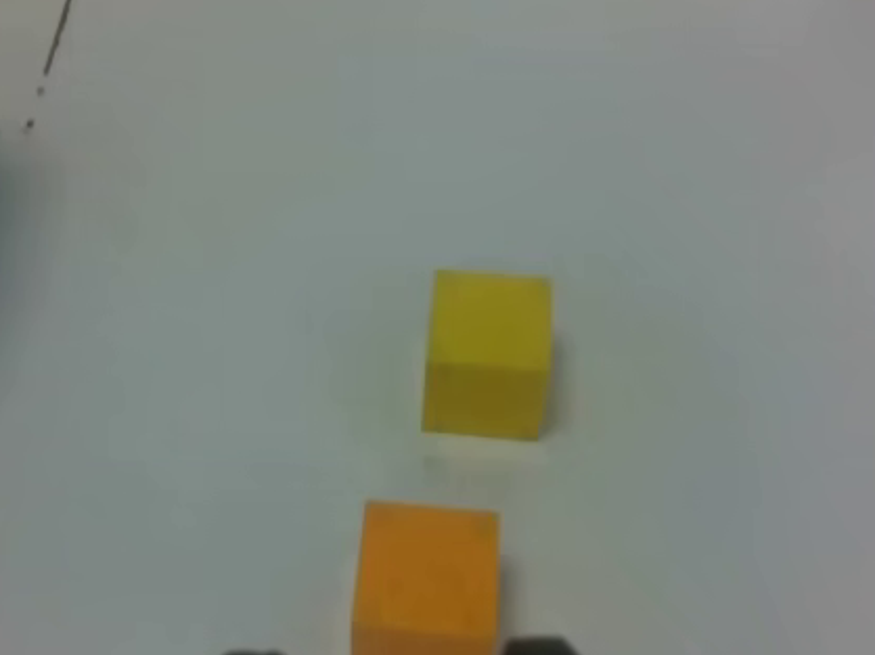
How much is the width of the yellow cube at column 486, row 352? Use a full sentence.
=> Width-wise, the yellow cube at column 486, row 352 comes in at 1.6 inches.
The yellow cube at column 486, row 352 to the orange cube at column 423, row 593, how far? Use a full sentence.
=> In the real scene, the yellow cube at column 486, row 352 and the orange cube at column 423, row 593 are separated by 3.5 inches, point to point.
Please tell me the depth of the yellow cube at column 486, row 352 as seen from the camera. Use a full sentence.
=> The camera sees the yellow cube at column 486, row 352 at a depth of 16.3 inches.
